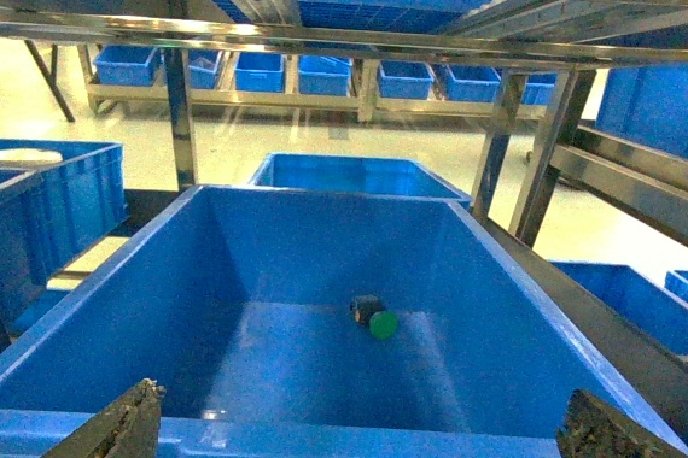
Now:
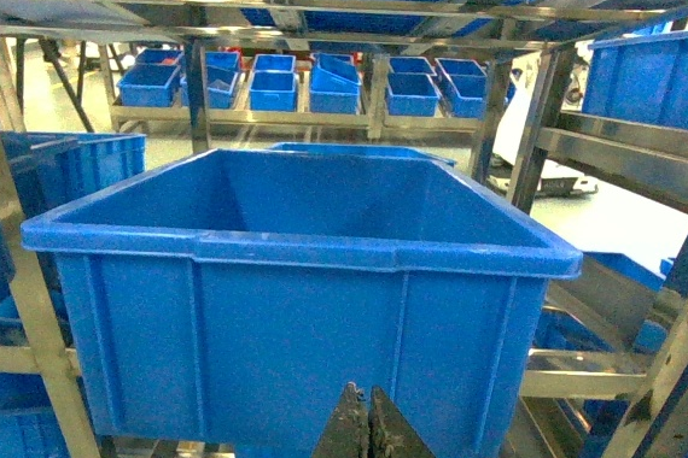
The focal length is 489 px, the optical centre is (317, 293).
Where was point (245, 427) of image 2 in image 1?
out of view
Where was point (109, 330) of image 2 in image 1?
out of view
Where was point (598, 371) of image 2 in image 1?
out of view
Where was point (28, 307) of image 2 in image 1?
out of view
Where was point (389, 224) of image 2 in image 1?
[395, 269]
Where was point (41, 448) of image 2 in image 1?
out of view
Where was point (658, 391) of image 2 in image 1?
out of view
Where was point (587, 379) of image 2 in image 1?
out of view
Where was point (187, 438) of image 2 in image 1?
out of view
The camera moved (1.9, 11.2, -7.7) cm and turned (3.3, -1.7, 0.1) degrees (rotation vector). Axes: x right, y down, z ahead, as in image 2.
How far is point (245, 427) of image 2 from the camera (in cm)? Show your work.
In image 1: out of view, so can't triangulate
Depth by eye ≈ 36.0 cm
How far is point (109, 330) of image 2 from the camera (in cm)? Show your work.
In image 1: out of view, so can't triangulate
Depth by eye ≈ 32.7 cm
